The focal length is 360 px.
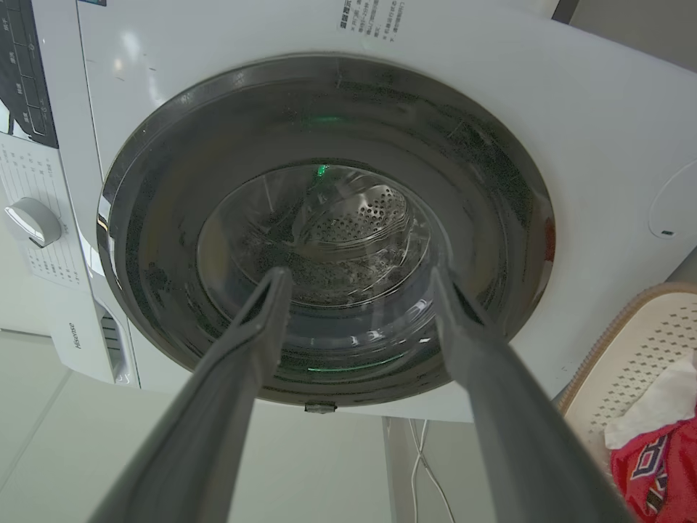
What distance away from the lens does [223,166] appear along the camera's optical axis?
32.8cm

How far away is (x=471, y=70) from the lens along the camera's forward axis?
0.30 metres

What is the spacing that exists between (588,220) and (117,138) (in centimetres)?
50.9

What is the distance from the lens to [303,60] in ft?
0.86

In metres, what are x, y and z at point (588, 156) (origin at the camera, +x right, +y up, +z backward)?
(0.246, 0.108, -0.360)

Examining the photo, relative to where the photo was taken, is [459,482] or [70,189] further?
[459,482]

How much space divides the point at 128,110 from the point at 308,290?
29.8cm

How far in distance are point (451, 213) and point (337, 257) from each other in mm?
170

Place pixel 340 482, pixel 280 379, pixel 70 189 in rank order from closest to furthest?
1. pixel 70 189
2. pixel 280 379
3. pixel 340 482

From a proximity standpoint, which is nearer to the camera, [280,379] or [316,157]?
[316,157]

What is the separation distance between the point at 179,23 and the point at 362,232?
280 millimetres

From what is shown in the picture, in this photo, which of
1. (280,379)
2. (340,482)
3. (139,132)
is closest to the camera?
(139,132)

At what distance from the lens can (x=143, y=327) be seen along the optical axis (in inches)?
17.70

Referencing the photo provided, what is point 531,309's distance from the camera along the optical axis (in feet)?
1.44

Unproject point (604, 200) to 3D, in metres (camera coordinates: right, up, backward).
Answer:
(0.288, 0.069, -0.395)

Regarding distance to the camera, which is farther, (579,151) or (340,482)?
(340,482)

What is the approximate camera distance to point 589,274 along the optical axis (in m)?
0.47

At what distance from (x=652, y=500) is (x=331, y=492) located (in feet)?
3.52

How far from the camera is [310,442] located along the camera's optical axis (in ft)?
4.38

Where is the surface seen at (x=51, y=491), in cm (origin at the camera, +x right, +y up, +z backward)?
(-78.9, -61.1, -93.6)

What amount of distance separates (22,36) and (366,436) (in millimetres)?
1456

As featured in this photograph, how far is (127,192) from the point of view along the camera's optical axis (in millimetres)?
333

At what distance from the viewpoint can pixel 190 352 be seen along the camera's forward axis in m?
0.48
